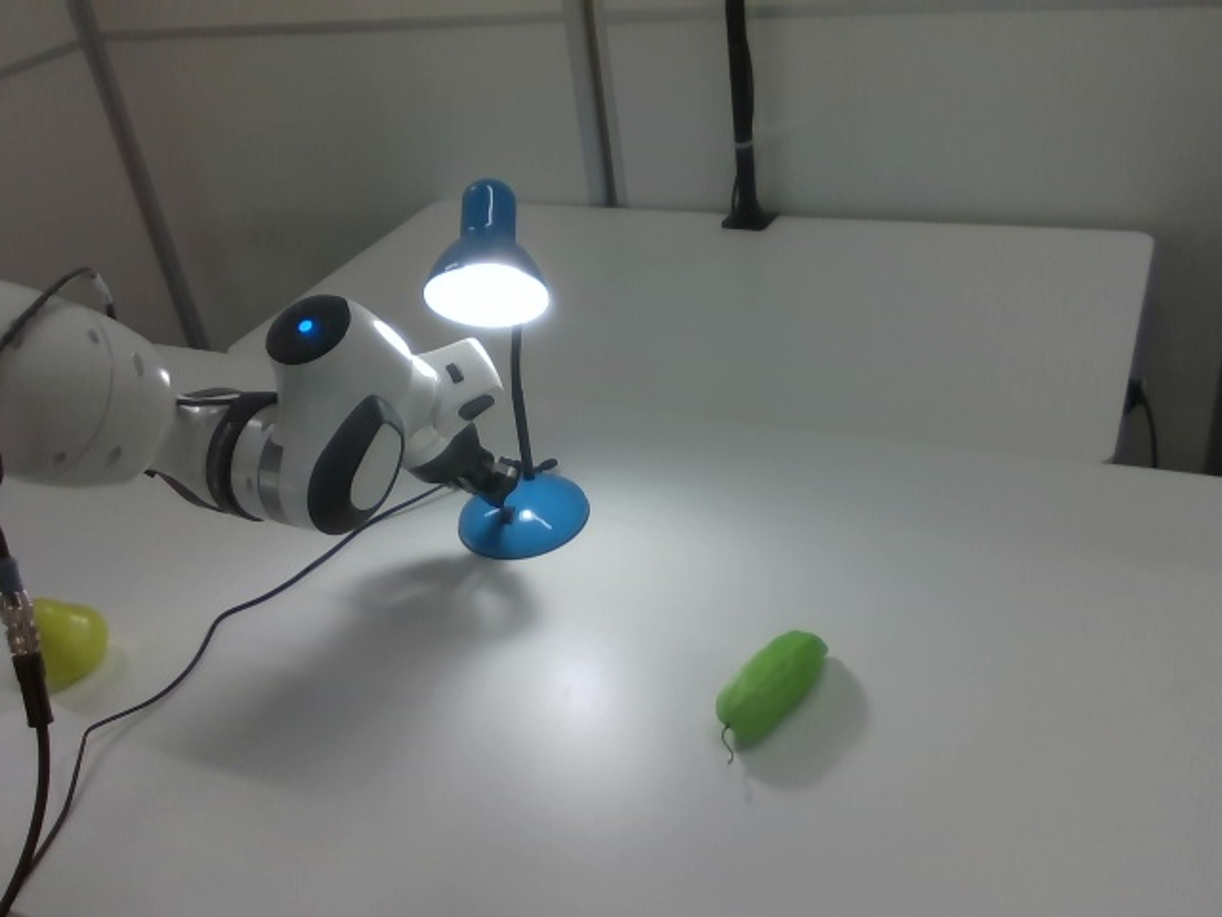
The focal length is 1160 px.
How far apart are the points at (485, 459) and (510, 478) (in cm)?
2.9
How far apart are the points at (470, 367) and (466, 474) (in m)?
0.13
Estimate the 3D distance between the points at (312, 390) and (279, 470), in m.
0.07
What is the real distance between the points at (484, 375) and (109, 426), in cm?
38.0
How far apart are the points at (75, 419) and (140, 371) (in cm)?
5.0
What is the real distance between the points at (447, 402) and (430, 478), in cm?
9.8
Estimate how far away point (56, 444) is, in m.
0.65
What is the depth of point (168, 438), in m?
0.71
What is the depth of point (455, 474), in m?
1.05
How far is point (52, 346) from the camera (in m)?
0.63
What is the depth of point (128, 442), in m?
0.68
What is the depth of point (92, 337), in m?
0.66
